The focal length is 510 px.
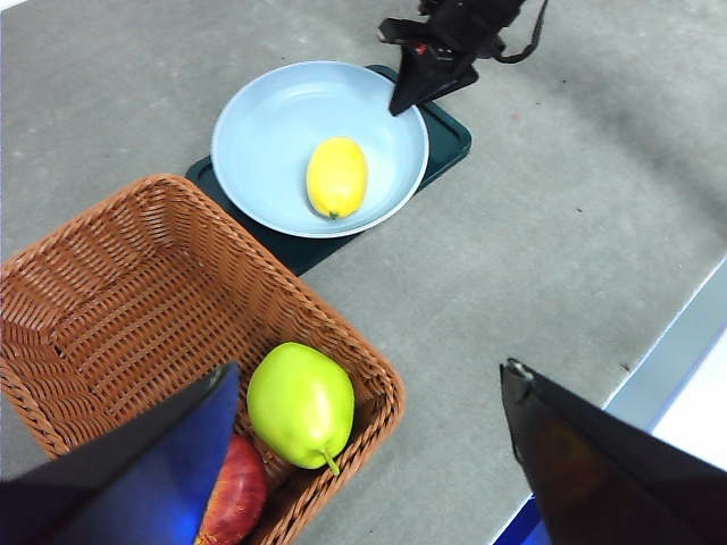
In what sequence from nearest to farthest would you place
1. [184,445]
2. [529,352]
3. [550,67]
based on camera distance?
[184,445]
[529,352]
[550,67]

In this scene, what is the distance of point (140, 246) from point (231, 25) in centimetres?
33.6

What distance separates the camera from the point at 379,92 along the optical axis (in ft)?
1.81

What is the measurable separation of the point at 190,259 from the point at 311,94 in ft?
0.74

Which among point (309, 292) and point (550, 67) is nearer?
point (309, 292)

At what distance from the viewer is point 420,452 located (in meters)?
0.40

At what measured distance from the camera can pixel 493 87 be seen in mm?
602

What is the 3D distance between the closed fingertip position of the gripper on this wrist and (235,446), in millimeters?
250

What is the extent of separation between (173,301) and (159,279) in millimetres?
28

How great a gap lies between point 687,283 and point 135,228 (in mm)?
503

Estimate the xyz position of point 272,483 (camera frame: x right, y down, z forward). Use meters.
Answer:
(-0.072, 0.151, 0.373)

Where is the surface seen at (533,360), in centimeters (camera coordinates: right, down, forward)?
(13.7, 7.4, 44.0)

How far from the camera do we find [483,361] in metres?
0.44

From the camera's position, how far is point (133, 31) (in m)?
0.62

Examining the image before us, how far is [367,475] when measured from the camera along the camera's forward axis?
390 mm

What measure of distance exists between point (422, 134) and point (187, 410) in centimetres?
45.7

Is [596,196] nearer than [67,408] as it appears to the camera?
No

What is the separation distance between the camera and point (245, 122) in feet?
1.72

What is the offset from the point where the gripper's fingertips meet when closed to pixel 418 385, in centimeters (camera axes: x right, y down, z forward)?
(3.8, 6.6, 29.2)

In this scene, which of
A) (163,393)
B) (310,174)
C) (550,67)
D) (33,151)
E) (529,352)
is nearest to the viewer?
(163,393)

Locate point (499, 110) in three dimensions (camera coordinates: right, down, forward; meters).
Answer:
(0.143, -0.184, 0.584)

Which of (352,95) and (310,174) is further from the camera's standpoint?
(352,95)

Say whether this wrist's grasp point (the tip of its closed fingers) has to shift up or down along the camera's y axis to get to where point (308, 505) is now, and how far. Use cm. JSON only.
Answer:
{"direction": "down", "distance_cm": 11.6}

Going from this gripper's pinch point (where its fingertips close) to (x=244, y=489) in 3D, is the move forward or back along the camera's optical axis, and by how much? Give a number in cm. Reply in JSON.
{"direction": "forward", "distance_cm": 19.7}

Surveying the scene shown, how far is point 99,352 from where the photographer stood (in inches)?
16.37

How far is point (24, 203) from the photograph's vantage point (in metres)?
0.50

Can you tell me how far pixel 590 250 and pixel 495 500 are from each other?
0.25 meters
